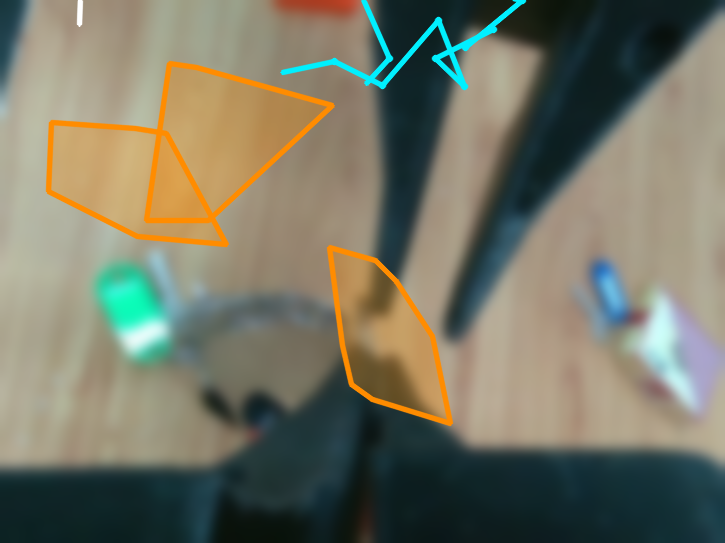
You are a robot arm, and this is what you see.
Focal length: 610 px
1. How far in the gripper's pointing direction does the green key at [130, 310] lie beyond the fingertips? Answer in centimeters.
around 8.5 cm
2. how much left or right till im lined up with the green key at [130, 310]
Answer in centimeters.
11.4 cm left
